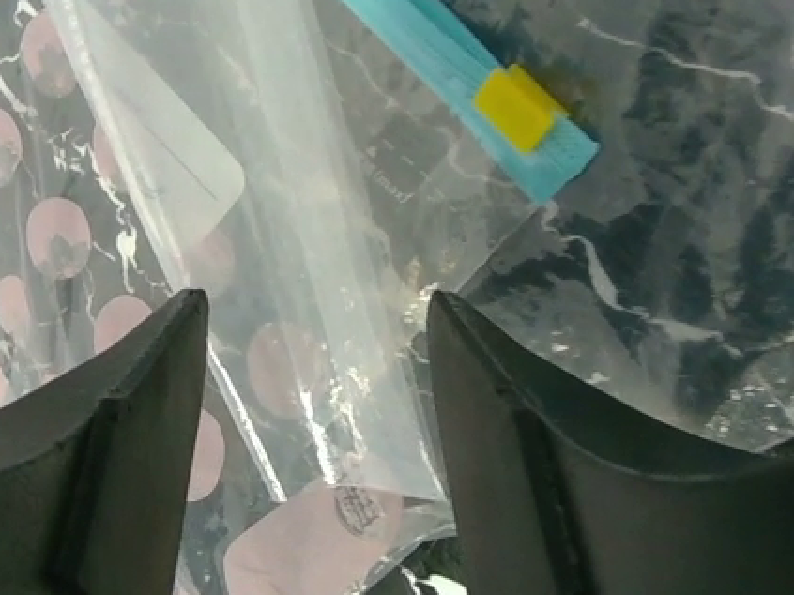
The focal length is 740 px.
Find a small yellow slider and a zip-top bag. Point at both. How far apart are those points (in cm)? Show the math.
Small yellow slider: at (520, 107), depth ≈ 13.3 cm
Zip-top bag: at (280, 130), depth ≈ 18.1 cm
Offset in the image plane ≈ 4.6 cm
Depth offset = 18.1 - 13.3 = 4.8 cm
Straight-line distance = √(offset in the image plane² + depth offset²) = √(4.6² + 4.8²) = 6.6 cm
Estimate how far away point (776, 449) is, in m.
0.129
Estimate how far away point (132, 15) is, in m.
0.203
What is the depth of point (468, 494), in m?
0.114
